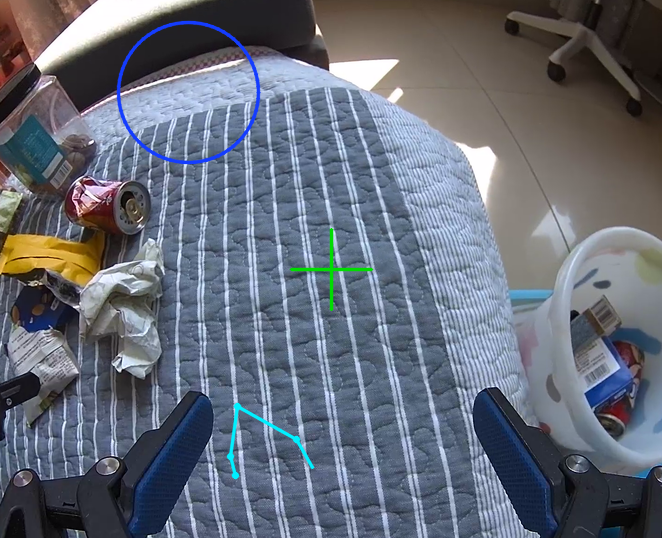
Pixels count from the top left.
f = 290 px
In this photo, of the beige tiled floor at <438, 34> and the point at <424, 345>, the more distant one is the beige tiled floor at <438, 34>.
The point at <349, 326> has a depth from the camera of 21.8 cm.
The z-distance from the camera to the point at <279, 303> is 23.1 cm.
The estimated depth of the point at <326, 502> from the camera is 16.9 cm.
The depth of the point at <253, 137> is 29.8 cm.
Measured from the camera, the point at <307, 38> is 40.8 cm away.
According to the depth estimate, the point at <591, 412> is 14.3 cm from the camera.
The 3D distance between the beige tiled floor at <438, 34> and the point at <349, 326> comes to 114.4 cm.
